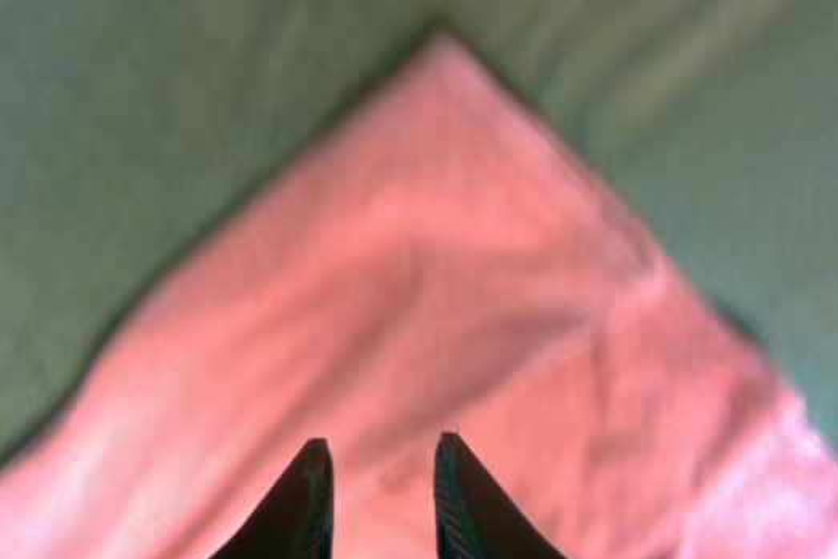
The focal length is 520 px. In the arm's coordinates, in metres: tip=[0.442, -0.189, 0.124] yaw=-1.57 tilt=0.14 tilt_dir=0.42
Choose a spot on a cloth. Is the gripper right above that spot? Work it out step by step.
Cloth: pixel (436, 290)
Where the gripper would land: (399, 277)
Error right in the image ≈ 0.016 m
Error up in the image ≈ -0.006 m
Image right, in the arm's axes = (cos(yaw), sin(yaw)) = (cos(-1.57), sin(-1.57)) = (0.001, -1.000)
Image up, in the arm's axes = (-sin(yaw), cos(yaw)) = (1.000, 0.001)
Move = error right * image right + error up * image up = 0.016 * (0.001, -1.000) + (-0.006) * (1.000, 0.001) = (-0.006, -0.016) m
New position = tip + move = (0.442, -0.189) + (-0.006, -0.016) = (0.436, -0.205) m
Distance to move = sqrt((-0.006)^2 + (-0.016)^2) = 0.017 m
Lined up (within 0.02 m)? 0.017 < 0.02, so yes
